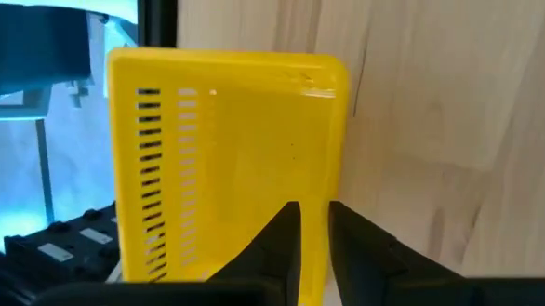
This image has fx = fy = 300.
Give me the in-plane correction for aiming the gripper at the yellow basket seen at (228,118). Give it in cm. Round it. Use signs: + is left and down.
[5, -2]
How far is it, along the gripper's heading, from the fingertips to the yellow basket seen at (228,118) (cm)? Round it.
7
